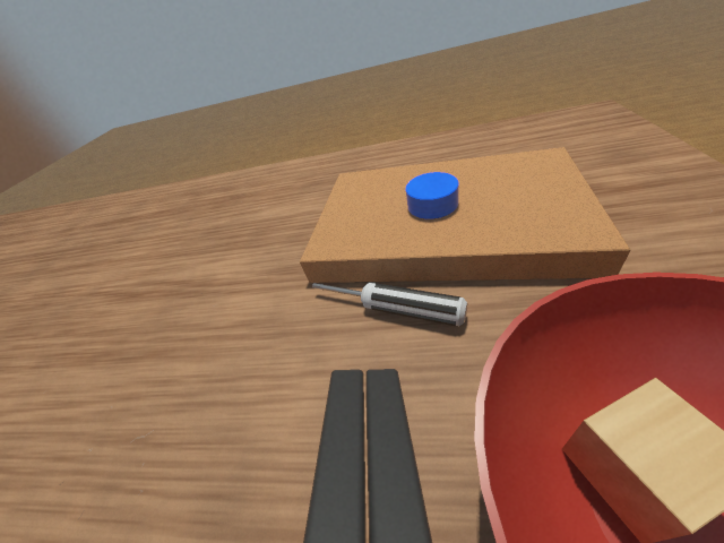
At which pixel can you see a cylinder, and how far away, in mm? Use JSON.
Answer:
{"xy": [432, 195], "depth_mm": 254}

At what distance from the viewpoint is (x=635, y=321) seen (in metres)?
0.154

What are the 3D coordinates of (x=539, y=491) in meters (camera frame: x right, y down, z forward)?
(0.077, 0.096, 0.132)

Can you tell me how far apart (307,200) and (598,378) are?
33.9cm

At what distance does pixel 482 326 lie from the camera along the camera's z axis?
213mm

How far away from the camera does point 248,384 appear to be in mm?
219

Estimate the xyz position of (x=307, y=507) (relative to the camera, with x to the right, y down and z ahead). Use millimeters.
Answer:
(-29, 123, 159)

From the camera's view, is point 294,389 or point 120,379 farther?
point 120,379

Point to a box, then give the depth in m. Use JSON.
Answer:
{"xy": [480, 236], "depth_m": 0.237}

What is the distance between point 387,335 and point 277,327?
92mm

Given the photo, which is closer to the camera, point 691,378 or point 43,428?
point 691,378

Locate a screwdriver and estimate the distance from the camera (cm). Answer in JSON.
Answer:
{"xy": [408, 302], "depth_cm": 21.6}

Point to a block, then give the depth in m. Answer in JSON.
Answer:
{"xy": [653, 462], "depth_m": 0.109}

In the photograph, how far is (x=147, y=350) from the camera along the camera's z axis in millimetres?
264

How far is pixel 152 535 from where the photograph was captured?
0.541 feet

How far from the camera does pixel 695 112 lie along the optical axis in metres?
1.589

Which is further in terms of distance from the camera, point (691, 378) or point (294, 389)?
point (294, 389)

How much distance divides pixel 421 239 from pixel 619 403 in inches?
6.26

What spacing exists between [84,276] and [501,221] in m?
0.476

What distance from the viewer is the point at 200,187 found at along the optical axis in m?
0.503

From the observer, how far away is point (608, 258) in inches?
8.12
